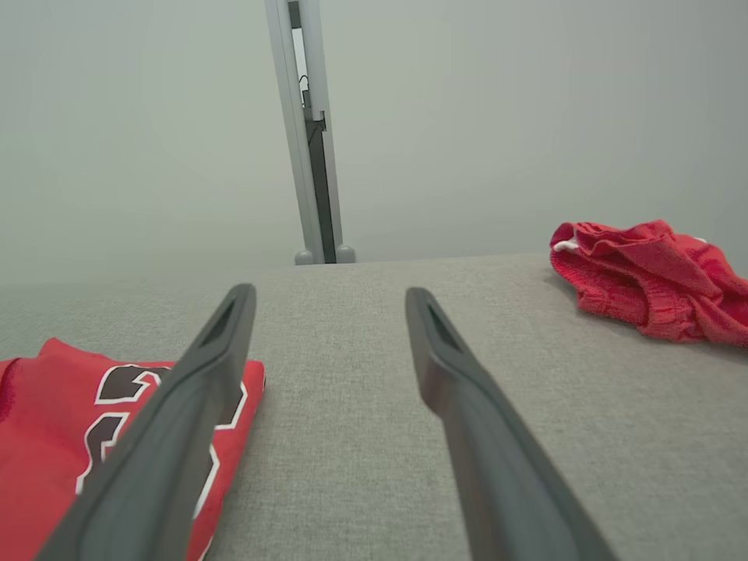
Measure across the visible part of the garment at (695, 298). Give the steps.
Actual size ≈ 6.8 cm
Opposite edges: (679, 341), (716, 247)
Apparent size = √((716 − 679)² + (341 − 247)²) = 101 px
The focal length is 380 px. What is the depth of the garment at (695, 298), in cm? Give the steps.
Depth = focal length × actual size ÷ apparent size = 380 × 6.8 ÷ 101 = 25.6 cm
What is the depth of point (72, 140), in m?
0.716
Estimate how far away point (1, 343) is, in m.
0.330
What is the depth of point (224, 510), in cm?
18.4
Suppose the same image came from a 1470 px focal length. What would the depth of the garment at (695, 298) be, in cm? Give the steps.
Depth = focal length × actual size ÷ apparent size = 1470 × 6.8 ÷ 101 = 99.0 cm
